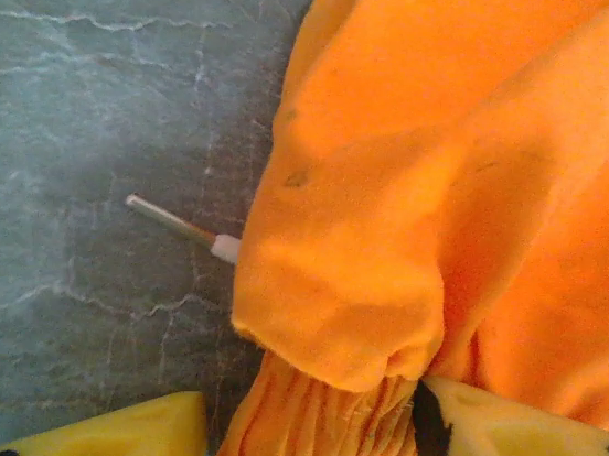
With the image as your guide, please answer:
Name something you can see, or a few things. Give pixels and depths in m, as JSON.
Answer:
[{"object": "gathered waistband", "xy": [319, 436], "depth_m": 0.082}]

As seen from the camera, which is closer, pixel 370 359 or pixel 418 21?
pixel 370 359

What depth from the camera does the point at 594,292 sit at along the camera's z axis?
11.1 centimetres

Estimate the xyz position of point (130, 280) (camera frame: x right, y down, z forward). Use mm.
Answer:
(-36, 11, 88)

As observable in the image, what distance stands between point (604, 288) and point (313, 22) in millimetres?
98

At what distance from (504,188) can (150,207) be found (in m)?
0.072

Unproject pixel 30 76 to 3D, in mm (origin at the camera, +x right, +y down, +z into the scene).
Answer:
(-51, -28, 80)

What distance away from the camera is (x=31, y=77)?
8.0 centimetres

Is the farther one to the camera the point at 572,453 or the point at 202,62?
the point at 202,62

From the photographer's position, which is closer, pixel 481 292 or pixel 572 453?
pixel 572 453

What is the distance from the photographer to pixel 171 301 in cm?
9.1

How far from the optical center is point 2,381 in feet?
0.266

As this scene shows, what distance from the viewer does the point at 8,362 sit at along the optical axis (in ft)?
0.267

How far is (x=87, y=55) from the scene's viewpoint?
83 mm

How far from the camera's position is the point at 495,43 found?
0.339ft

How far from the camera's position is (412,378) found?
84mm

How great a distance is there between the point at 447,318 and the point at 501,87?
51 mm

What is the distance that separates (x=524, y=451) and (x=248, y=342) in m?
0.058
